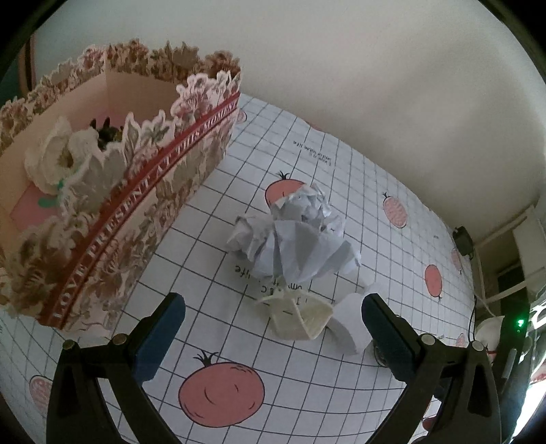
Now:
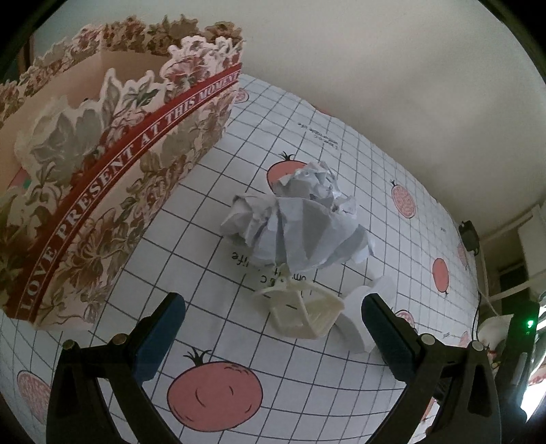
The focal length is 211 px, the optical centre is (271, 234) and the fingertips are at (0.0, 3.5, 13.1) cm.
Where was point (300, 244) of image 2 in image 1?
[294, 259]
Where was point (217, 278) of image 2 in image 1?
[222, 288]
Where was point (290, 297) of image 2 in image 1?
[286, 304]
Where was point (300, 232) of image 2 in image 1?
[293, 249]
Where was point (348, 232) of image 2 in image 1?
[334, 248]
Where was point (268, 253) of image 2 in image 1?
[267, 267]
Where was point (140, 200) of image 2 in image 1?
[154, 222]
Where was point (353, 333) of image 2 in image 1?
[346, 336]
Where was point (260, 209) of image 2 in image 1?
[259, 230]
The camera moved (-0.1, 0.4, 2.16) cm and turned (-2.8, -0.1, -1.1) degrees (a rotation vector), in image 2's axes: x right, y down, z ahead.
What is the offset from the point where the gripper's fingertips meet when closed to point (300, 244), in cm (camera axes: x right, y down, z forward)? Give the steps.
Same point in image 1: (294, 259)
Lens distortion: small
Without the rotation = (294, 259) rotated by (2.8, 0.1, 1.1) degrees = (294, 249)
Shift in x = 294 - 300 = -6 px, too small to triangulate
Estimated depth ≈ 11.3 cm
Right of the camera = (x - centre x) · depth / focal length = (300 - 271) · 11.3 / 211 = 1.6 cm
Down from the camera = (y - centre y) · depth / focal length = (244 - 234) · 11.3 / 211 = 0.5 cm
Offset = (right, down, depth) - fingertips = (1.6, 0.5, 11.3) - (0.0, 3.5, 13.1) = (1.6, -3.0, -1.8) cm
Between the fingers? no
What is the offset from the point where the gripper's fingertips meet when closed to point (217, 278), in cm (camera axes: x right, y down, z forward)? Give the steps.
Same point in image 1: (222, 288)
Lens distortion: small
Without the rotation = (222, 288) rotated by (2.8, 0.1, 1.1) degrees = (222, 276)
Shift in x = 222 - 217 = 5 px, too small to triangulate
Estimated depth ≈ 15.3 cm
Right of the camera ≈ -4.1 cm
Down from the camera ≈ 3.3 cm
Offset = (right, down, depth) - fingertips = (-4.1, 3.3, 15.3) - (0.0, 3.5, 13.1) = (-4.1, -0.2, 2.2) cm
Between the fingers? no
